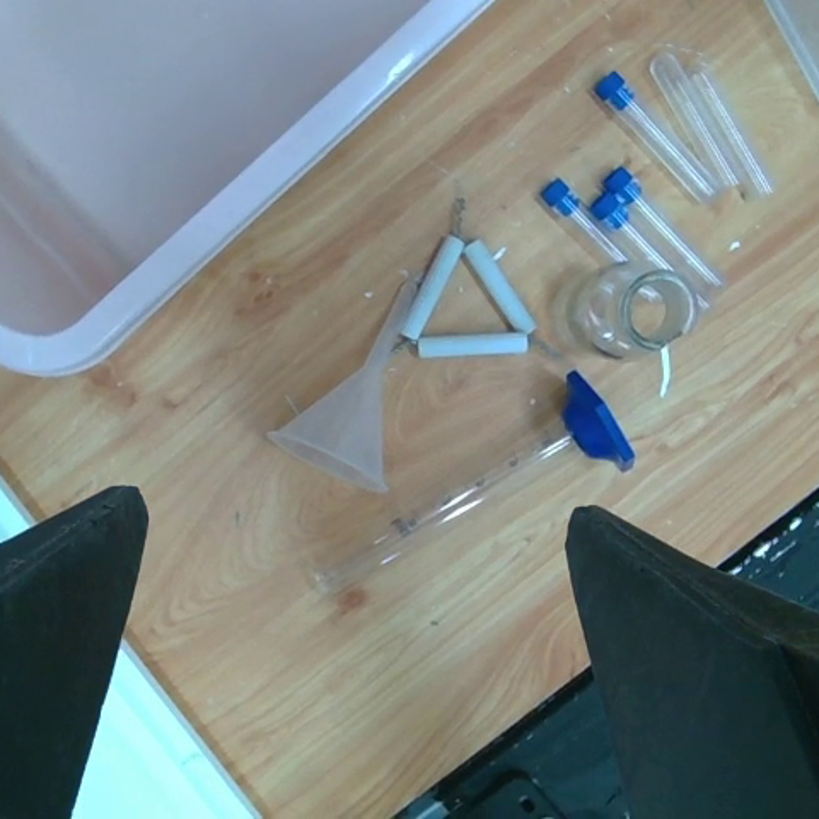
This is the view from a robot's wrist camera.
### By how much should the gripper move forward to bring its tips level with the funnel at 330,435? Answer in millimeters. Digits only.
135

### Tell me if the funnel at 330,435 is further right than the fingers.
Nope

